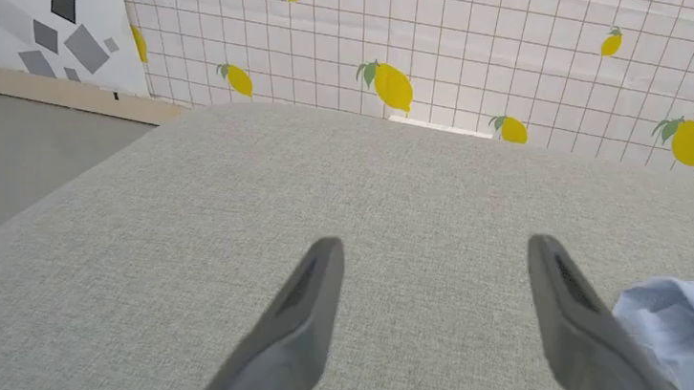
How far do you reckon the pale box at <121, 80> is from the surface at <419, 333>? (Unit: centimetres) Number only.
No pale box in this image

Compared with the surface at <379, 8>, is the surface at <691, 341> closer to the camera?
Yes

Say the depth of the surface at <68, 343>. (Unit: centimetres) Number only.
23.2

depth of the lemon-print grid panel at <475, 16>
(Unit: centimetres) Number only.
81.4

